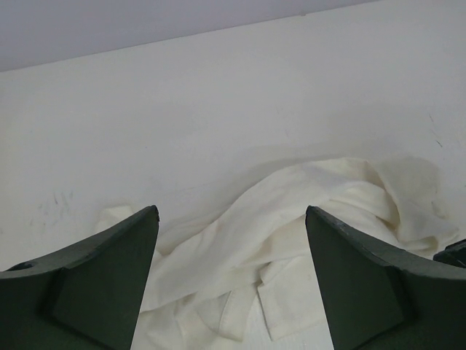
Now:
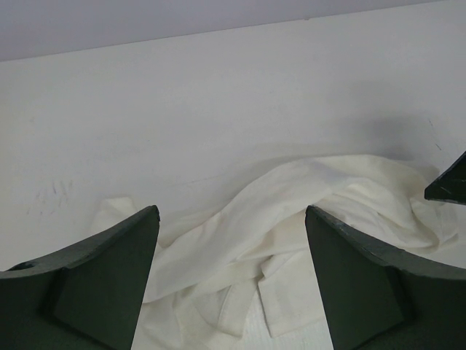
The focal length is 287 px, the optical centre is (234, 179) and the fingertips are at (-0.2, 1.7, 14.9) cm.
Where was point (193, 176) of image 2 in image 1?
[191, 182]
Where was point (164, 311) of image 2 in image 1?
[166, 319]
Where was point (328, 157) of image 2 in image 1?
[326, 161]
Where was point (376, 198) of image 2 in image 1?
[375, 202]
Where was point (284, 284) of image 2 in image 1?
[283, 289]
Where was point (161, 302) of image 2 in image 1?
[163, 310]
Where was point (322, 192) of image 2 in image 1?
[319, 198]
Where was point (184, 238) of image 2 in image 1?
[183, 246]
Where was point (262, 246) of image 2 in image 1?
[260, 253]
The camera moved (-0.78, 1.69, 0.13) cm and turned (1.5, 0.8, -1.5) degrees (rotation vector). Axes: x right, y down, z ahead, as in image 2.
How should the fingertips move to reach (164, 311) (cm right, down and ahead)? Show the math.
In image 1: (166, 319)
Lens distortion: small
Corrected for the turn = (166, 319) rotated by (-1.5, -0.8, 1.5) degrees = (157, 327)
Disparity in y = 327 - 311 = 16 px
Pixels from centre = 327 - 179 = 148 px
Depth = (focal length · move down - pixels from centre · move ahead) / disparity = (287 · 1.69 - 148 · 0.13) / 16 = (485.03 - 19.24) / 16 = 465.79 / 16 = 29.1 cm
Right of the camera ≈ -7.2 cm
Down from the camera ≈ 13.5 cm
Offset = (right, down, depth) - fingertips = (-7.2, 13.5, 29.1) - (-0.2, 1.7, 14.9) = (-7.0, 11.8, 14.2) cm
Between the fingers? no
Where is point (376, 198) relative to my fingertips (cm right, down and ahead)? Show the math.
In image 1: (375, 202)
Lens distortion: small
Corrected for the turn = (375, 202) rotated by (-1.5, -0.8, 1.5) degrees = (370, 213)
Disparity in y = 213 - 198 = 15 px
Pixels from centre = 213 - 179 = 34 px
Depth = (focal length · move down - pixels from centre · move ahead) / disparity = (287 · 1.69 - 34 · 0.13) / 15 = (485.03 - 4.42) / 15 = 480.61 / 15 = 32.0 cm
Right of the camera ≈ 16.0 cm
Down from the camera ≈ 2.1 cm
Offset = (right, down, depth) - fingertips = (16.0, 2.1, 32.0) - (-0.2, 1.7, 14.9) = (16.2, 0.4, 17.1) cm
Between the fingers? no
